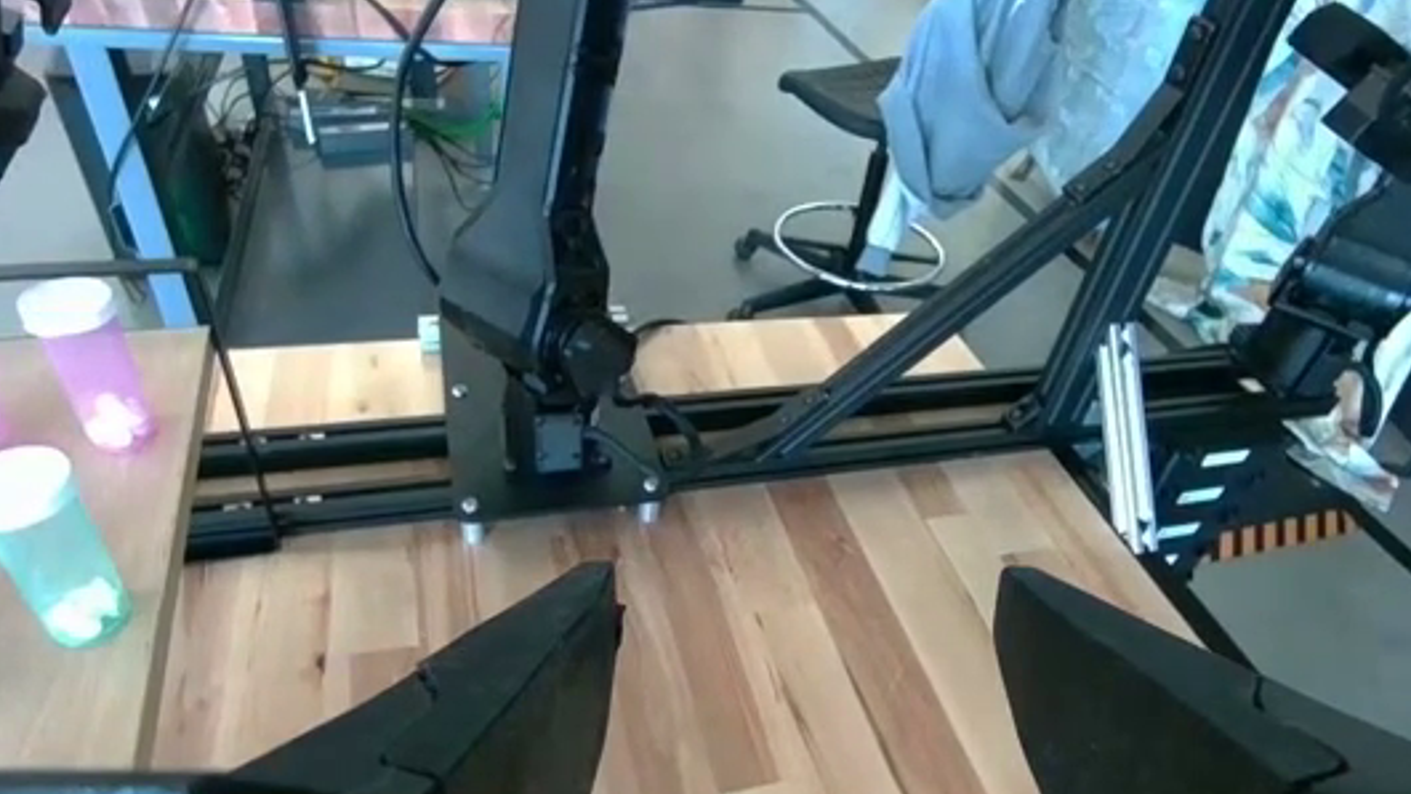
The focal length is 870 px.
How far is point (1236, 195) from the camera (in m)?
2.762
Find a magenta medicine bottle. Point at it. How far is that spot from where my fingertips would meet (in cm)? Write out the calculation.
Where the fingertips would meet: at (825, 608), depth ≈ 11.0 cm
Magenta medicine bottle: at (67, 307), depth ≈ 29.7 cm
Forward = object depth - fingertip depth = 29.7 - 11.0 = 18.7 cm
Right of the fingertips ≈ -24.6 cm
Down from the fingertips ≈ -7.1 cm
Straight-line distance = √(forward² + right² + down²) = √(18.7² + (-24.6)² + (-7.1)²) = 31.7 cm
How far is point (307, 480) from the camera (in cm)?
51.4
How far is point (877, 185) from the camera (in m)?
2.111
